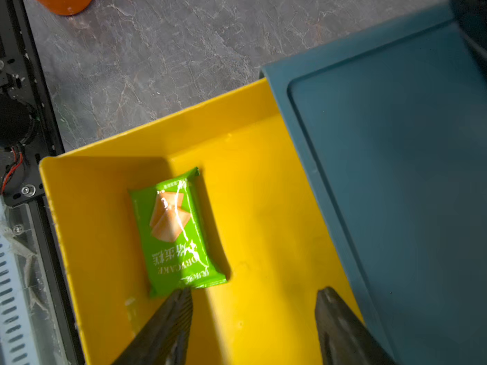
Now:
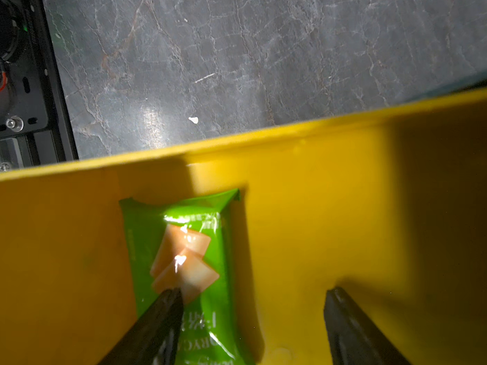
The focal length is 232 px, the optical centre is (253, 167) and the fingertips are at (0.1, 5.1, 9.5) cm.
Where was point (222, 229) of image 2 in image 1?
[190, 187]
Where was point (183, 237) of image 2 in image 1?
[168, 198]
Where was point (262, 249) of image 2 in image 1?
[218, 202]
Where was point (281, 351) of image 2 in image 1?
[242, 266]
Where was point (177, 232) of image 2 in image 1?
[164, 195]
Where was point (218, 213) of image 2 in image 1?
[186, 178]
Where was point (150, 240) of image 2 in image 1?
[147, 205]
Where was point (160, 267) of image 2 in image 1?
[155, 220]
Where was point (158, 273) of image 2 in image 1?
[155, 224]
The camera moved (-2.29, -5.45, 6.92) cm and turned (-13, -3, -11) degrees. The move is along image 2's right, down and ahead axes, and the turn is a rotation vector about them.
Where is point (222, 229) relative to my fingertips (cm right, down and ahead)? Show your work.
In image 1: (190, 187)
Lens distortion: small
With the camera's turn undone = (190, 187) rotated by (13, 3, 11) degrees = (205, 123)
Shift in y = 123 − 229 = -106 px
Pixels from centre = 123 − 167 = -44 px
Depth = (focal length × move down − pixels from centre × move ahead) ÷ shift = (232 × (-5.45) − (-44) × 6.92) ÷ (-106) = (-1264.4 − (-304.48)) ÷ (-106) = -959.92 ÷ (-106) = 9.1 cm
Right of the camera = (x − centre x) × depth ÷ focal length = (222 − 253) × 9.1 ÷ 232 = -1.2 cm
Down from the camera = (y − centre y) × depth ÷ focal length = (229 − 167) × 9.1 ÷ 232 = 2.4 cm
From the fingertips = (right, down, depth) − fingertips = (-1.2, 2.4, 9.1) − (0.1, 5.1, 9.5) = (-1.3, -2.7, -0.4) cm
Would closing now pinch that exact spot? no
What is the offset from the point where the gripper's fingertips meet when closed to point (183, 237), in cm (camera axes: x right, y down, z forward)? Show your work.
In image 1: (168, 198)
Lens distortion: small
With the camera's turn undone = (168, 198) rotated by (13, 3, 11) degrees = (182, 130)
Shift in y = 130 − 237 = -107 px
Pixels from centre = 130 − 167 = -37 px
Depth = (focal length × move down − pixels from centre × move ahead) ÷ shift = (232 × (-5.45) − (-37) × 6.92) ÷ (-107) = (-1264.4 − (-256.04)) ÷ (-107) = -1008.36 ÷ (-107) = 9.4 cm
Right of the camera ≈ -2.8 cm
Down from the camera ≈ 2.6 cm
From the fingertips = (right, down, depth) − fingertips = (-2.8, 2.6, 9.4) − (0.1, 5.1, 9.5) = (-2.9, -2.5, -0.1) cm
Would closing now pinch that exact spot? no
